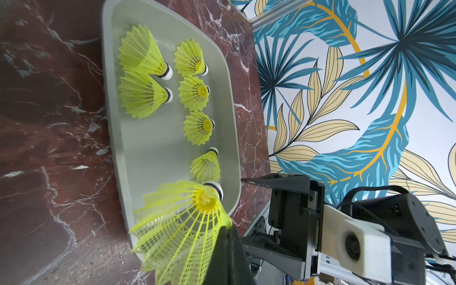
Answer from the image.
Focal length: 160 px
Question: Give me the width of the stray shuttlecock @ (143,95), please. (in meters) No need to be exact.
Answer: 0.06 meters

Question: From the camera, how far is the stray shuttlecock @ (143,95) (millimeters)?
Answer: About 242 millimeters from the camera.

